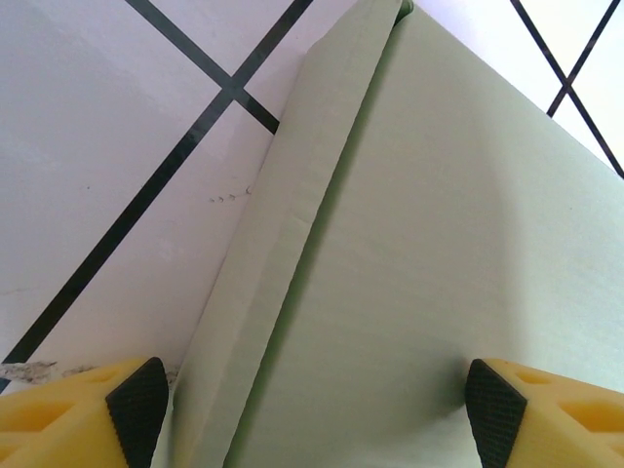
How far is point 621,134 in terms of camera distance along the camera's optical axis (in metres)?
0.18

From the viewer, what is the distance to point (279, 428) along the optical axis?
0.245ft

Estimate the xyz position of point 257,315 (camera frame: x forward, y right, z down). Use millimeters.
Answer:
(70, -10, 14)

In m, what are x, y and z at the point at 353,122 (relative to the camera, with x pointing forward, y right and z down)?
(0.077, 0.009, -0.023)

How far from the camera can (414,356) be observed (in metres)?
0.09

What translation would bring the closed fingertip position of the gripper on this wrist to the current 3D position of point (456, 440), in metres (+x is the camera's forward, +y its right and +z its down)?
(0.003, 0.036, 0.017)

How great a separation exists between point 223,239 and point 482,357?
7.4cm

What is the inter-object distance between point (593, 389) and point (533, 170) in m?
0.05

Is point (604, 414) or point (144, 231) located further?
point (144, 231)

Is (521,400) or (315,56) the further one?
(315,56)

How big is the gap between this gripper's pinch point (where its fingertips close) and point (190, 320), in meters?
0.04

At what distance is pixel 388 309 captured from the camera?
0.08m

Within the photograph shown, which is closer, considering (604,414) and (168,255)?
(604,414)

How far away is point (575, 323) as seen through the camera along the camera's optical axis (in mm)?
111

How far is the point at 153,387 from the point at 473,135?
95 mm

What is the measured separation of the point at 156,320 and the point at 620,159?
0.691 feet

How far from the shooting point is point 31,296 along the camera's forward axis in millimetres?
87

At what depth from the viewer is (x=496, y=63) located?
14.1cm

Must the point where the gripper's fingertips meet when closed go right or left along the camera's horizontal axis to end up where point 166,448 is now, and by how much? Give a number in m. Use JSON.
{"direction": "left", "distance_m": 0.034}

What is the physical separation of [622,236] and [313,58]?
10.7cm

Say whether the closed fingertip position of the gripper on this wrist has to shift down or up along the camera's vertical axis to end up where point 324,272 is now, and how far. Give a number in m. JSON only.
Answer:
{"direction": "up", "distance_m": 0.027}

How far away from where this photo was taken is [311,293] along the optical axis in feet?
0.25

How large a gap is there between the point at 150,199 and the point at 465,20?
0.394ft

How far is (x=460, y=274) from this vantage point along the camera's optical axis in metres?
0.09

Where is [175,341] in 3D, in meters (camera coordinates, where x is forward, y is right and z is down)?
(0.101, -0.036, 0.028)
